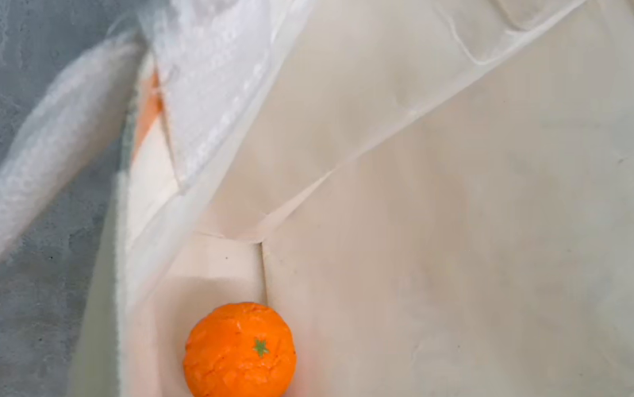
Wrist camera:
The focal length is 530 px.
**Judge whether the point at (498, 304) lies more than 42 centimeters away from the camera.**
no

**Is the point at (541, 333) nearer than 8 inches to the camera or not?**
no

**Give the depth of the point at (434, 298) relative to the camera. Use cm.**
Depth: 30.5 centimeters.

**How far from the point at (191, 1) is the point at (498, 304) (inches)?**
9.0 inches or so.

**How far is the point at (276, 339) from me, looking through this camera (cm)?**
That's 33.3 centimeters.

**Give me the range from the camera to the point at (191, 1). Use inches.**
Maybe 3.6 inches.

